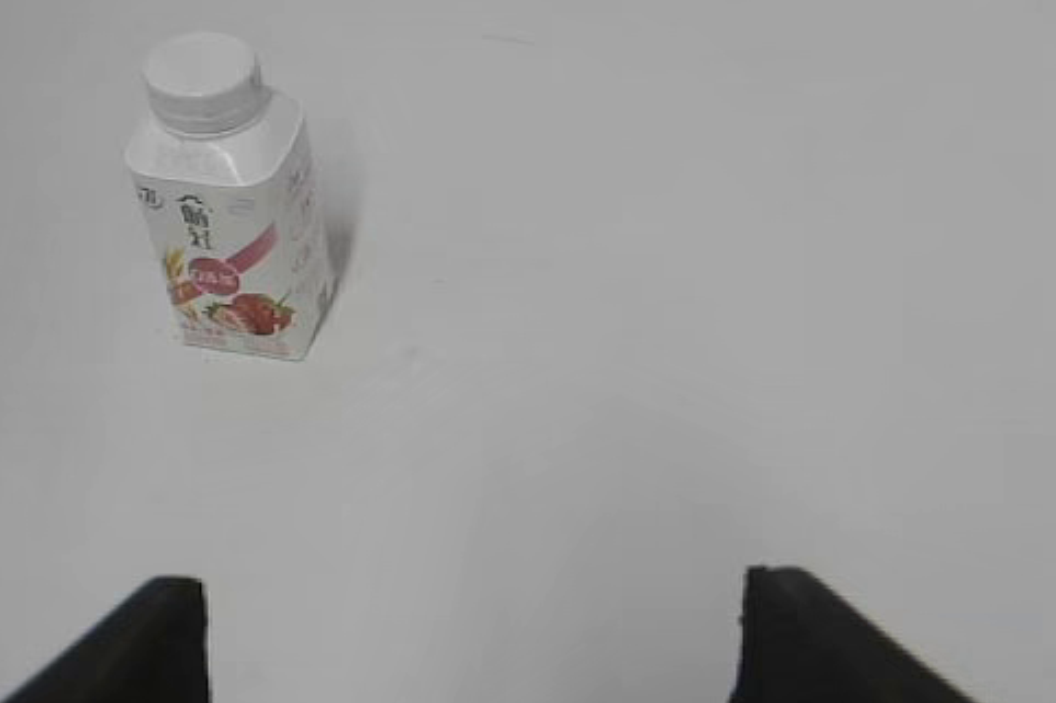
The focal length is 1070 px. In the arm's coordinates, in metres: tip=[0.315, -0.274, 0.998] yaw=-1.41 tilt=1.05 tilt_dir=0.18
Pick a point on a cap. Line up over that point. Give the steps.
Cap: pixel (202, 79)
Going straight down, the gripper lands: below the picture
Offset right in the picture ≈ -0.090 m
Offset up in the picture ≈ 0.256 m
Picture right, in the arm's axes = (cos(yaw), sin(yaw)) = (cos(-1.41), sin(-1.41)) = (0.160, -0.987)
Picture up, in the arm's axes = (-sin(yaw), cos(yaw)) = (0.987, 0.160)
Move = offset right × picture right + offset up × picture up = -0.090 × (0.160, -0.987) + 0.256 × (0.987, 0.160) = (0.238, 0.130) m
Goal = tip + move = (0.315, -0.274) + (0.238, 0.130) = (0.553, -0.144) m
Length of the move = √(0.238² + 0.130²) = 0.271 m
Lined up before the move (within 0.02 m)? 0.271 ≥ 0.02, so no
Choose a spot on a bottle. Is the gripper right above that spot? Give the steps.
Bottle: pixel (224, 231)
Going straight down, the gripper lands: below the picture
Offset right in the picture ≈ -0.090 m
Offset up in the picture ≈ 0.233 m
Picture right, in the arm's axes = (cos(yaw), sin(yaw)) = (cos(-1.41), sin(-1.41)) = (0.160, -0.987)
Picture up, in the arm's axes = (-sin(yaw), cos(yaw)) = (0.987, 0.160)
Move = offset right × picture right + offset up × picture up = -0.090 × (0.160, -0.987) + 0.233 × (0.987, 0.160) = (0.216, 0.126) m
Goal = tip + move = (0.315, -0.274) + (0.216, 0.126) = (0.531, -0.148) m
Length of the move = √(0.216² + 0.126²) = 0.250 m
Lined up (within 0.02 m)? 0.250 ≥ 0.02, so no
